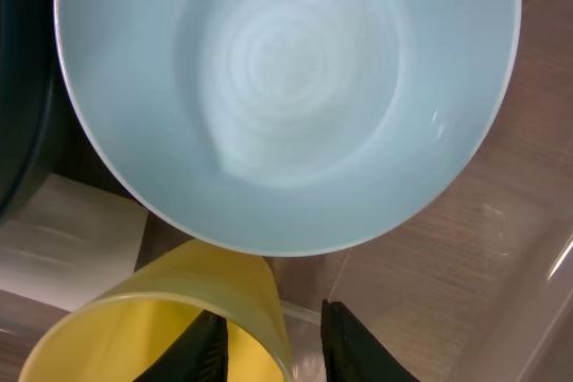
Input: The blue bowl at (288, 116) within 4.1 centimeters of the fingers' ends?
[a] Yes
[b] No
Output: [b]
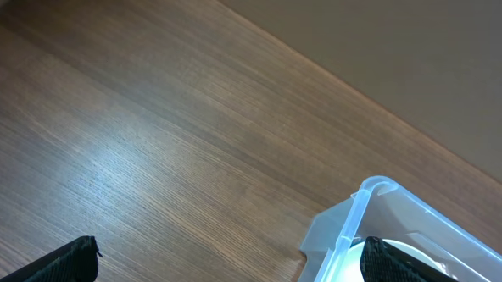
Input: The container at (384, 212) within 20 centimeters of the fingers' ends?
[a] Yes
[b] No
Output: [b]
